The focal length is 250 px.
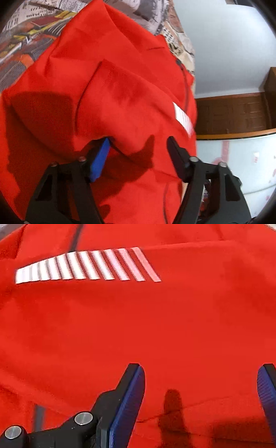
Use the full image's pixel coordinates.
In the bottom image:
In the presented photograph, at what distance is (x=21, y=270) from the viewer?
0.27 meters

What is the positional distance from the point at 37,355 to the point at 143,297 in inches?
4.36

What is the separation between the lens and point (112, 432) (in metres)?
0.08

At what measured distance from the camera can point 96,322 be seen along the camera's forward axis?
0.21 meters

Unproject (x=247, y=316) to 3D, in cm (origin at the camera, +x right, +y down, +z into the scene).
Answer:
(8.3, -1.4, 17.6)

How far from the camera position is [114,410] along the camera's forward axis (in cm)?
8.8

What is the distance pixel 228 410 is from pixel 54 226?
0.984ft

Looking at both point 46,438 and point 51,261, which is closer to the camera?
point 46,438

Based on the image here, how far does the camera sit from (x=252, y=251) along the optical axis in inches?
7.76

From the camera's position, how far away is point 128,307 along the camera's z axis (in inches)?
8.19

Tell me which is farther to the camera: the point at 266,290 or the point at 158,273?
the point at 158,273

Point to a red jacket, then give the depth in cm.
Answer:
(146, 324), 19.7 cm

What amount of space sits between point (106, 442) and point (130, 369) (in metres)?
0.04

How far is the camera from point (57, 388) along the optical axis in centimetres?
19.6

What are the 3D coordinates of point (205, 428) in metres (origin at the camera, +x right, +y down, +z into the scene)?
(0.041, 0.061, 0.149)

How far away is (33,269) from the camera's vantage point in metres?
0.26

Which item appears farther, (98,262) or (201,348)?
(98,262)

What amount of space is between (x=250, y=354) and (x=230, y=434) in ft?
0.19
